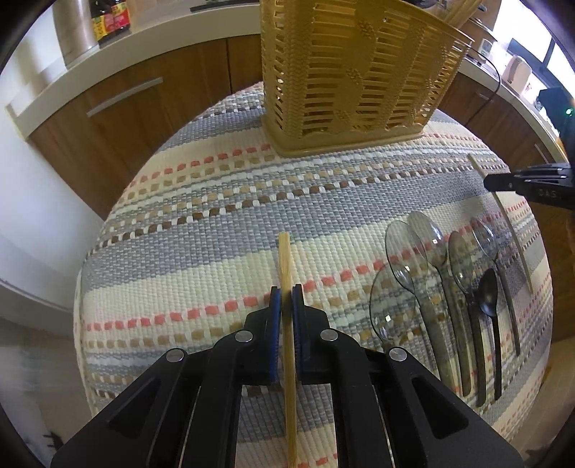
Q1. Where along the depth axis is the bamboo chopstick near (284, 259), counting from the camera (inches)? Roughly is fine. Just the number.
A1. 5

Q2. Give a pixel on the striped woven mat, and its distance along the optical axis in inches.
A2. (215, 201), 6 inches

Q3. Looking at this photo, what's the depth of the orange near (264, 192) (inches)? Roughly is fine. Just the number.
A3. orange not visible

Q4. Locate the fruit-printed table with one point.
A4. not found

